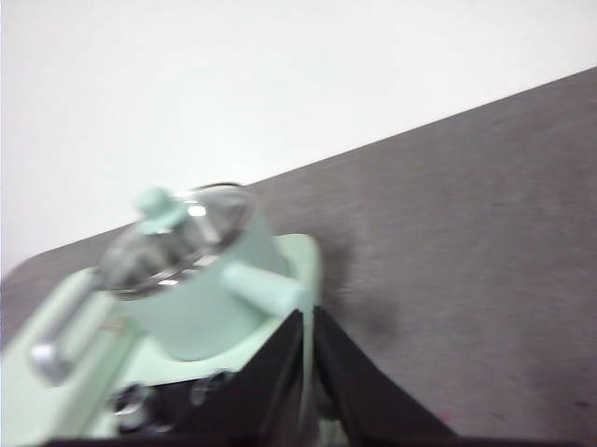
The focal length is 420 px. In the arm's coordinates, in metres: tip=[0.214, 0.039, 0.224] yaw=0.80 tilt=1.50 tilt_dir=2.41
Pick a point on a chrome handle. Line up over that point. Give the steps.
Chrome handle: at (48, 358)
Going straight down, the gripper lands: below the image
Gap right in the image ≈ -0.274 m
Gap up in the image ≈ 0.172 m
Image right, in the arm's axes = (cos(yaw), sin(yaw)) = (cos(0.80), sin(0.80)) = (0.697, 0.717)
Image up, in the arm's axes = (-sin(yaw), cos(yaw)) = (-0.717, 0.697)
Move = gap right × image right + gap up × image up = -0.274 × (0.697, 0.717) + 0.172 × (-0.717, 0.697) = (-0.314, -0.077) m
New position = tip + move = (0.214, 0.039) + (-0.314, -0.077) = (-0.100, -0.038) m
Length of the move = √((-0.314)² + (-0.077)²) = 0.323 m
Lined up already (within 0.02 m)? 0.323 ≥ 0.02, so no
